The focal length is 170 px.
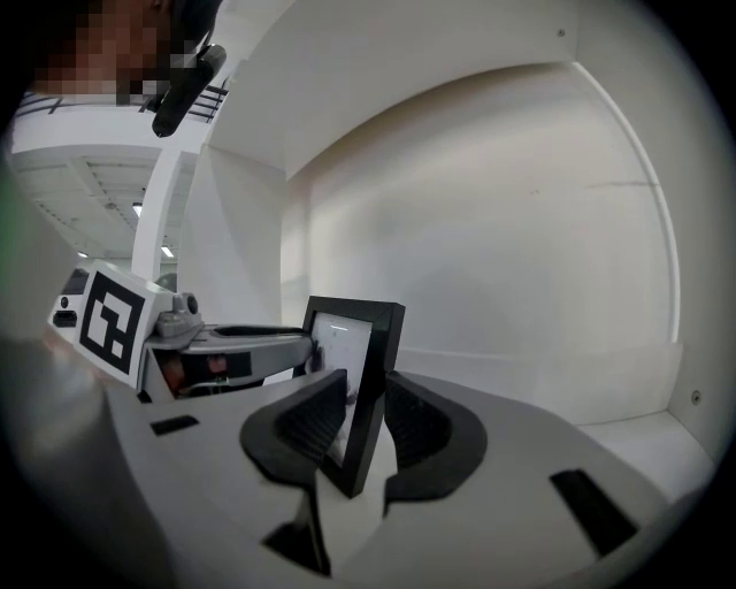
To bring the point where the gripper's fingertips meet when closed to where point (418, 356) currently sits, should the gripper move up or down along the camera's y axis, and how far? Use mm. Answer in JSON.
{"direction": "down", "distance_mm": 52}

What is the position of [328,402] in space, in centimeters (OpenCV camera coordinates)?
(-2.3, 6.6, 9.0)

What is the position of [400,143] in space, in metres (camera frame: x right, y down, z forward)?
(0.063, -0.278, 0.271)

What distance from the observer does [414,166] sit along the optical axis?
25.7cm

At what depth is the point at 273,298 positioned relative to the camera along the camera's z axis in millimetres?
379

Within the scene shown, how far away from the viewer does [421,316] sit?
0.26 m

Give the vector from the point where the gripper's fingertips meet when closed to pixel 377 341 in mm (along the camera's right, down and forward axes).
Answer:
(14, -17, 10)

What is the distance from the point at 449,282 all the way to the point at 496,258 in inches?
2.75

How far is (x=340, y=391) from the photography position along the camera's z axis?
10.2 centimetres

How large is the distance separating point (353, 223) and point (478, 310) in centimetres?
28.2

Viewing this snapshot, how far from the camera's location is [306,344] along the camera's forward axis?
143mm

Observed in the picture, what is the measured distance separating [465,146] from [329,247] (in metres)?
0.34

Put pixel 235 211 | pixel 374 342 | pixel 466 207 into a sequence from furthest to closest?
pixel 235 211, pixel 466 207, pixel 374 342

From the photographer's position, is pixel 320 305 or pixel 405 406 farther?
pixel 320 305

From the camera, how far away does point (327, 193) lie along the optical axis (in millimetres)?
415

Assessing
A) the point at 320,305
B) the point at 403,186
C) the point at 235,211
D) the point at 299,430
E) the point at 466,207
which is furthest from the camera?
the point at 235,211

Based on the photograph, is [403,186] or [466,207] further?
[403,186]

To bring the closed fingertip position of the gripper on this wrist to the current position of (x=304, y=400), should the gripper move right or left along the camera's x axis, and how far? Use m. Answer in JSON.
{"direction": "left", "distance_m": 0.023}

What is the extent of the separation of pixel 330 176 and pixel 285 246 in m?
0.29

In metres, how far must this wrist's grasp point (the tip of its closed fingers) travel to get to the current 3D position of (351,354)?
0.02

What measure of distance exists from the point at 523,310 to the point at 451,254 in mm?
118

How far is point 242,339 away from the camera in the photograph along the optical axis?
112 mm

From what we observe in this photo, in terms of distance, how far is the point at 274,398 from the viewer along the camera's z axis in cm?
6.8

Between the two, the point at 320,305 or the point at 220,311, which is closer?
the point at 320,305

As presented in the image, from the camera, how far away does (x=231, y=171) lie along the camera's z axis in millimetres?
292

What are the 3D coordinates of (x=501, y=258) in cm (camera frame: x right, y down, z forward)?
(16.7, -3.8, 18.4)

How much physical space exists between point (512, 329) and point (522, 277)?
0.06m
